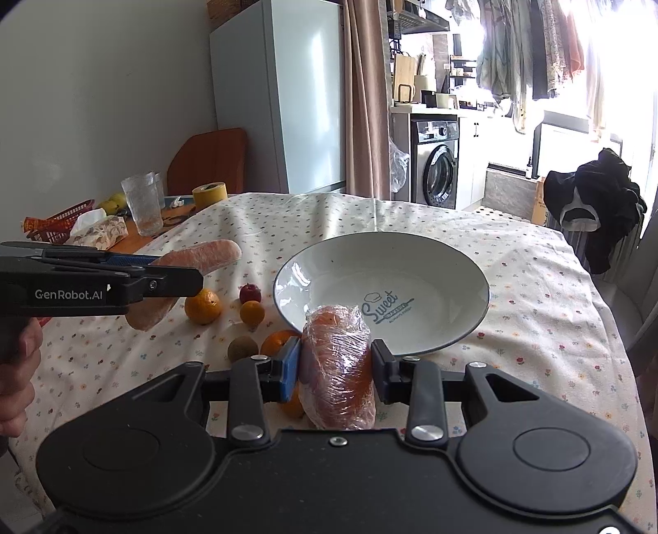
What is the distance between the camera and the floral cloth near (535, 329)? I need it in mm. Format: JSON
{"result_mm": 255}
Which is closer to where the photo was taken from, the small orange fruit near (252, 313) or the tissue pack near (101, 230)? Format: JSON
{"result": "small orange fruit"}
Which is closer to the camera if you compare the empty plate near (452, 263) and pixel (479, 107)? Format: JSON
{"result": "empty plate near (452, 263)"}
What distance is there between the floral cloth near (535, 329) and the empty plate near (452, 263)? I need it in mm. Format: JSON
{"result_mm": 115}
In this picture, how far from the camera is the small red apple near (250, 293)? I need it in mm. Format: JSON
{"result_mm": 318}
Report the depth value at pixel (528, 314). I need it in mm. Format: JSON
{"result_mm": 275}
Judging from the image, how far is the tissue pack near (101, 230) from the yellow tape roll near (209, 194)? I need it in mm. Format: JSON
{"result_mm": 256}
